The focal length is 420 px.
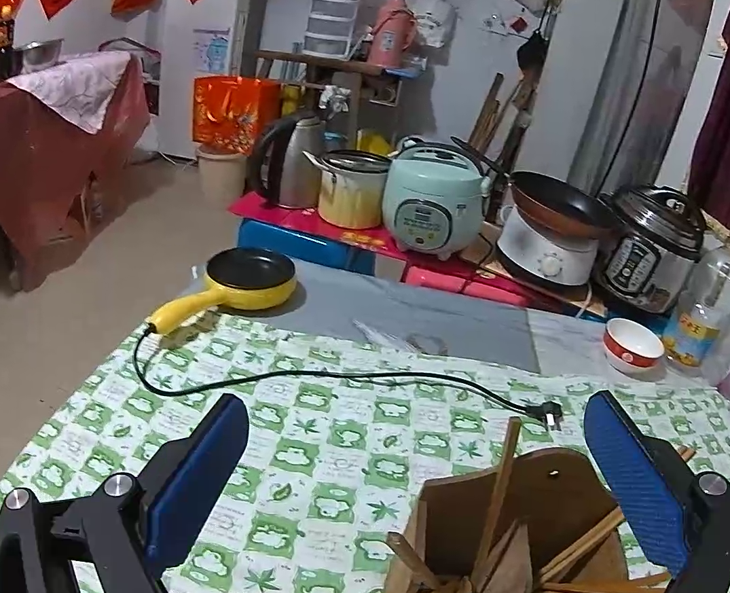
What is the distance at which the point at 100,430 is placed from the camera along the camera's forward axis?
1.209 feet

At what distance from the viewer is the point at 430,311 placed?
28.14 inches

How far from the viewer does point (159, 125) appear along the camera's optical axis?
7.267 feet

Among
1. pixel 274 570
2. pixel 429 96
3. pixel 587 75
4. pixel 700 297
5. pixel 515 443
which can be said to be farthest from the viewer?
pixel 429 96

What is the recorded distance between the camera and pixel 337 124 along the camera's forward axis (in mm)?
1866

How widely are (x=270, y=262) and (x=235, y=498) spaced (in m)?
0.42

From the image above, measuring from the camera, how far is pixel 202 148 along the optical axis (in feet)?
5.86

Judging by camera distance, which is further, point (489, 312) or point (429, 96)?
point (429, 96)

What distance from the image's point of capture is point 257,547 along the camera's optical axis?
30.7 cm

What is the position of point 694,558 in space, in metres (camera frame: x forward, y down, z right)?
(0.042, 0.045, 0.052)

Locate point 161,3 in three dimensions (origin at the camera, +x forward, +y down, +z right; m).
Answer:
(1.945, -1.820, -1.379)

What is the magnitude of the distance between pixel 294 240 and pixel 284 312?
0.30m

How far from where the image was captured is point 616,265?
2.547 feet

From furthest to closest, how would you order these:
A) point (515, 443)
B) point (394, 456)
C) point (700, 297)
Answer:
1. point (700, 297)
2. point (394, 456)
3. point (515, 443)

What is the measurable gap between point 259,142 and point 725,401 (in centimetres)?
112.4

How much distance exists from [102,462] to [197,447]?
1.196 feet

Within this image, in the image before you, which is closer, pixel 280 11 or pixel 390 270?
pixel 390 270

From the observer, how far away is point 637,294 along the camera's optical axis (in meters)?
0.76

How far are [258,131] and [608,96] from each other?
5.715 ft

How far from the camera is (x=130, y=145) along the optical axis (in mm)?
1587

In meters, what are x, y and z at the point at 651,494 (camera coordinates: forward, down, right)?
(0.066, 0.044, 0.059)

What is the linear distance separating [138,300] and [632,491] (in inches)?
58.79

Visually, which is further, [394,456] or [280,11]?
[280,11]
